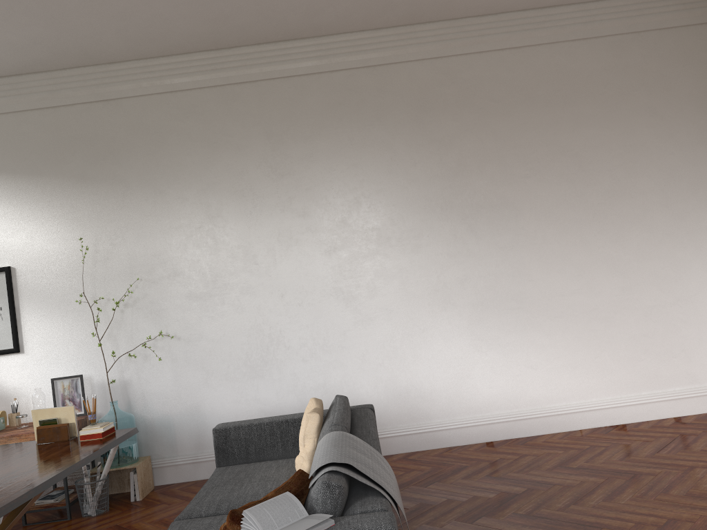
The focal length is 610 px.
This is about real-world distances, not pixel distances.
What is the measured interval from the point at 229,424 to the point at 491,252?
2849mm

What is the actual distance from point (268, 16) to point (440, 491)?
414cm

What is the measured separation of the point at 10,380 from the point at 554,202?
538 centimetres

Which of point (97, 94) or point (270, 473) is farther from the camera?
point (97, 94)

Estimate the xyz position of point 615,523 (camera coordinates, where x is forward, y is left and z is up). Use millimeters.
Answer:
(3521, -1507, -1411)

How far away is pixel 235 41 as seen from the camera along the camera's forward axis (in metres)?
5.69

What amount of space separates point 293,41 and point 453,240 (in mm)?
2417

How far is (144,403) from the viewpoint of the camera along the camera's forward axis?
18.8ft

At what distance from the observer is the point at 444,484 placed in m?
4.63

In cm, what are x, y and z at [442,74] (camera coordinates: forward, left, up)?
(583, -85, 194)

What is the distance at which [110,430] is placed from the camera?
14.2ft

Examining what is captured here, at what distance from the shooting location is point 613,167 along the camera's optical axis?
5.80 meters

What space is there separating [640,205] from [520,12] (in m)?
2.17

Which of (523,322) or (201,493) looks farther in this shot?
(523,322)

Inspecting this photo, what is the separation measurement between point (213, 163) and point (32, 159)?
1.71m

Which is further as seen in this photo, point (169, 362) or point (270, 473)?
point (169, 362)

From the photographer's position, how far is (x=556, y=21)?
229 inches

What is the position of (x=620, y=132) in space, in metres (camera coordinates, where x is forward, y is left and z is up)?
(5.81, -2.53, 1.38)

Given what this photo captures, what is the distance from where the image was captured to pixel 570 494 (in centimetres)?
407

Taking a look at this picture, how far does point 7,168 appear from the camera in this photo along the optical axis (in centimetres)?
579

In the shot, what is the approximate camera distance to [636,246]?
18.9 feet
